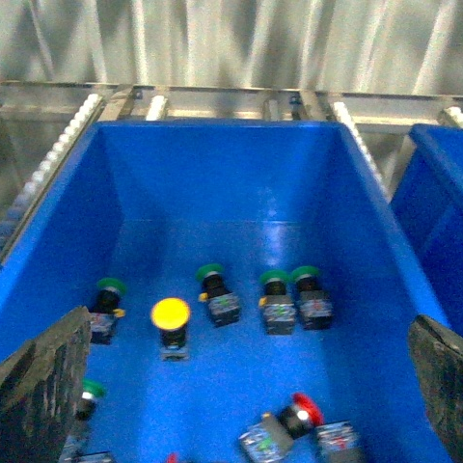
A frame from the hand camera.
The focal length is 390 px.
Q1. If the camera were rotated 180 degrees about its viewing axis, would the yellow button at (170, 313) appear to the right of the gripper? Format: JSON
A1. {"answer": "yes"}

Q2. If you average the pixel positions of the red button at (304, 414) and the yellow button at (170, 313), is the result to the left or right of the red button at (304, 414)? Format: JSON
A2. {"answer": "left"}

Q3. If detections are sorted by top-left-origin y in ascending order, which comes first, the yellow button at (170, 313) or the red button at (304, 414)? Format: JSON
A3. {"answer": "the yellow button"}

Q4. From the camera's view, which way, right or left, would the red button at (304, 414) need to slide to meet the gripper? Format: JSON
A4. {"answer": "left"}

